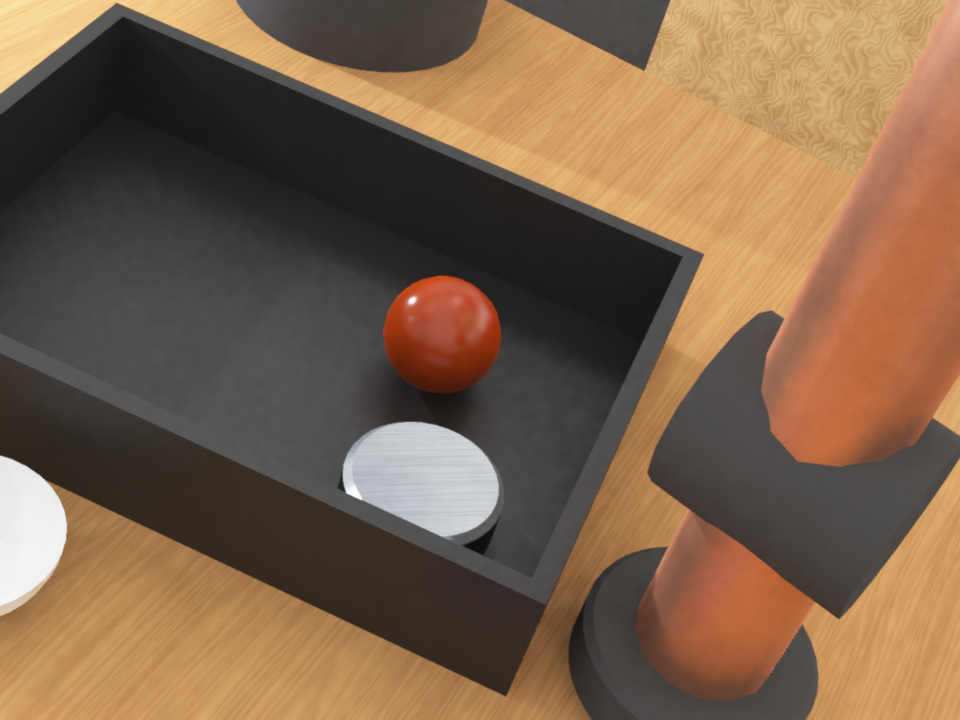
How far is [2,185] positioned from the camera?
88.8 centimetres

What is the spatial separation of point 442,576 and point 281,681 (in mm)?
93

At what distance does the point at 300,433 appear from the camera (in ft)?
2.720

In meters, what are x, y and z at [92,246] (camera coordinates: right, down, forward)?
(-0.229, -0.067, 0.897)

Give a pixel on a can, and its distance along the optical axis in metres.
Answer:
(427, 480), 0.779 metres

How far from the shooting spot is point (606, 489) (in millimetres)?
857

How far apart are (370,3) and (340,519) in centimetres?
48.0

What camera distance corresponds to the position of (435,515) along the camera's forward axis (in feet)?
2.503

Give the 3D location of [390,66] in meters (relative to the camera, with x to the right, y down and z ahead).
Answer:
(-0.065, -0.213, 1.103)

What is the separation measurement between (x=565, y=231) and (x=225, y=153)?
0.231m

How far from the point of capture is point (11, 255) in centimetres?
87.5

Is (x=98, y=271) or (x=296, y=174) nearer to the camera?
(x=98, y=271)

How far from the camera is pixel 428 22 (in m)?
1.087

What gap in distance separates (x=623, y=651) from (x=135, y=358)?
1.032ft

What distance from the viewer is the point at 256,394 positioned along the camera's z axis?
33.16 inches

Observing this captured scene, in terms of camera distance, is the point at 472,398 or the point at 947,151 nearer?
the point at 947,151

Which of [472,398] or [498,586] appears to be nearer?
[498,586]

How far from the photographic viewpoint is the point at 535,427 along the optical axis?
0.875m
